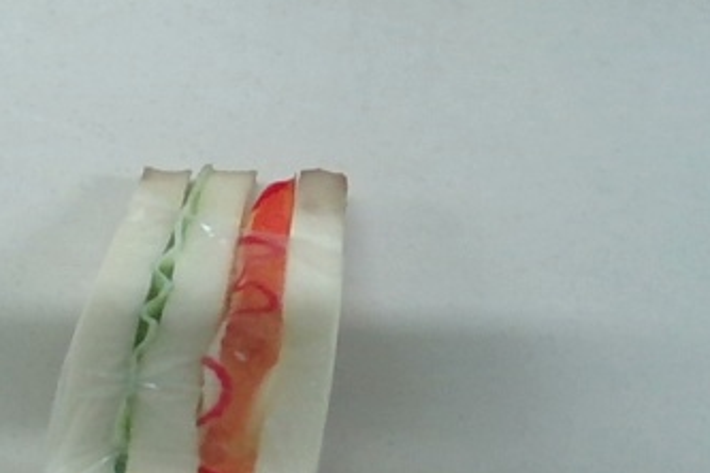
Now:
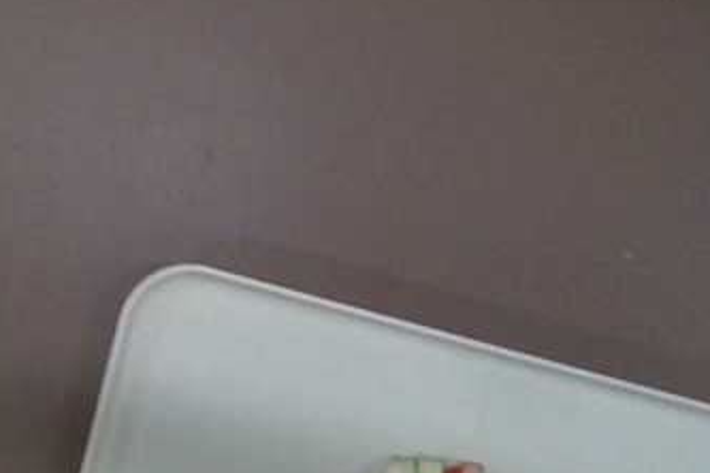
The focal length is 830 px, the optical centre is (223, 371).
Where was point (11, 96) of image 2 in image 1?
out of view
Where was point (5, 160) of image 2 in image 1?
out of view
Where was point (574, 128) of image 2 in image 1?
out of view
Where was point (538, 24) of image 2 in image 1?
out of view
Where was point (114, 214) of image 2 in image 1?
out of view
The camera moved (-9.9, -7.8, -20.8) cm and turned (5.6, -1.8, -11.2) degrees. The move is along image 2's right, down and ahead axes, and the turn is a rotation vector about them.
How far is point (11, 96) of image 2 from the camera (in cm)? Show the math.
Match in image 1: out of view, so can't triangulate
Depth by eye ≈ 38.5 cm
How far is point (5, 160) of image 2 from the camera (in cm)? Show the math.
Match in image 1: out of view, so can't triangulate
Depth by eye ≈ 38.9 cm
